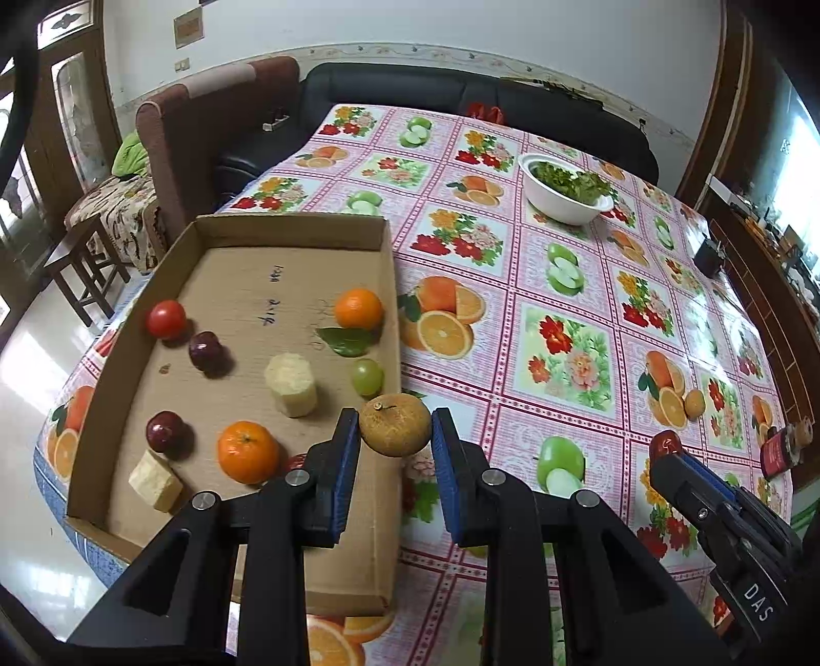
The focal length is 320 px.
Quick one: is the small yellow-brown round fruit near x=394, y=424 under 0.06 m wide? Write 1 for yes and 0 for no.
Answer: 1
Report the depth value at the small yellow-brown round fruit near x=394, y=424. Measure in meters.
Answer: It's 0.108 m away.
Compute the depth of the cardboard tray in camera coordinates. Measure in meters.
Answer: Estimated at 0.272 m.
